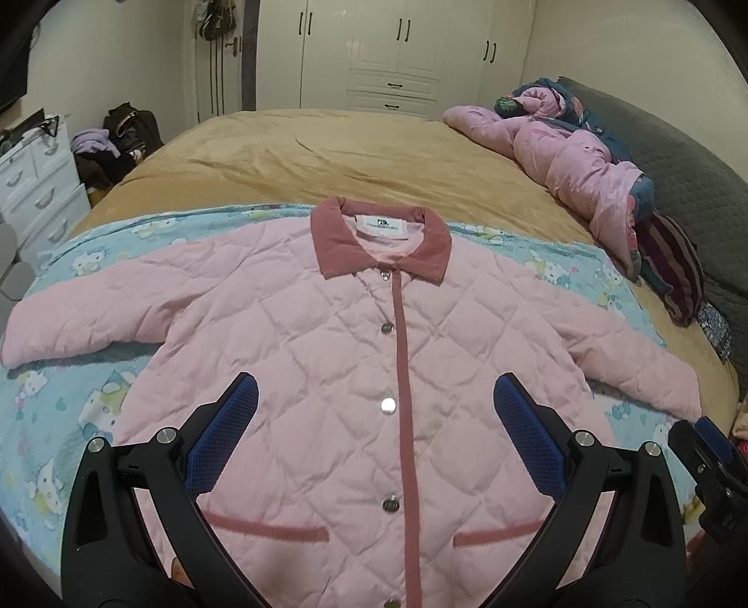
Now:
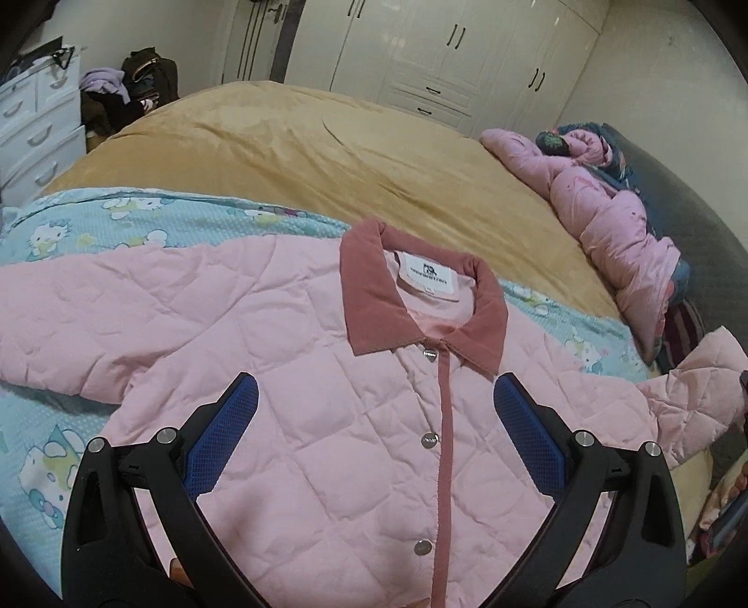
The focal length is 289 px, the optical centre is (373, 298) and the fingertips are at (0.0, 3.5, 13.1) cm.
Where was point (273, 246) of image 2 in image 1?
[264, 227]
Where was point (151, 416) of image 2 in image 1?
[188, 335]
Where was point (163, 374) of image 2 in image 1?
[196, 308]
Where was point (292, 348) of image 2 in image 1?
[283, 281]
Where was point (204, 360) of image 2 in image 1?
[223, 296]
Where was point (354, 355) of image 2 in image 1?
[325, 279]
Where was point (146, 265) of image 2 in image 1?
[177, 253]
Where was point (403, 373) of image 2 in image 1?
[362, 287]
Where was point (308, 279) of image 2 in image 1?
[290, 241]
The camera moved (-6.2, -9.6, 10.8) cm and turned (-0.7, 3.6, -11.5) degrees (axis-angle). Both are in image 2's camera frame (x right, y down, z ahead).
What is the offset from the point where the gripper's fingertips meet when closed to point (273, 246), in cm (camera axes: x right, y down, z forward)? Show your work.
Same point in image 1: (264, 227)
Lens distortion: too large to triangulate
Depth ≈ 31.0 cm
Right of the camera ≈ -11.3 cm
Down from the camera ≈ -5.8 cm
From the fingertips = (right, down, depth) - fingertips = (-11.3, -5.8, 31.0) - (0.0, 3.5, 13.1) = (-11.3, -9.3, 17.9) cm
Between the fingers? no
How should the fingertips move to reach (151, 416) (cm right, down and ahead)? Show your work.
Same point in image 1: (188, 335)
Lens distortion: too large to triangulate
Depth ≈ 15.8 cm
Right of the camera ≈ -17.0 cm
Down from the camera ≈ 9.1 cm
From the fingertips = (right, down, depth) - fingertips = (-17.0, 9.1, 15.8) - (0.0, 3.5, 13.1) = (-17.0, 5.6, 2.7) cm
Between the fingers? no
